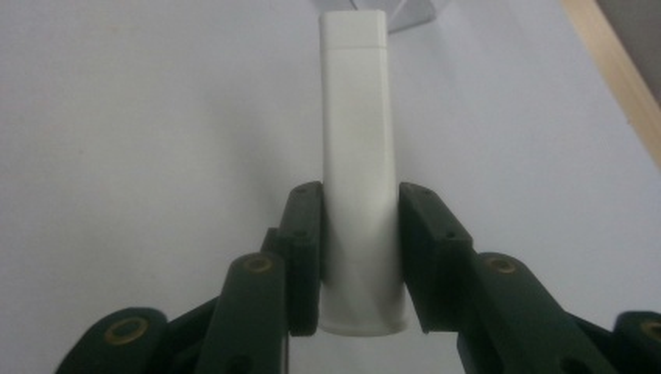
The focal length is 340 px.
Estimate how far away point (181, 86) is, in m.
0.16
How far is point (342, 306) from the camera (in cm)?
8.9
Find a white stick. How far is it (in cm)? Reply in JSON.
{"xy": [359, 156], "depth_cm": 8.6}
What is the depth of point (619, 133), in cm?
26.2
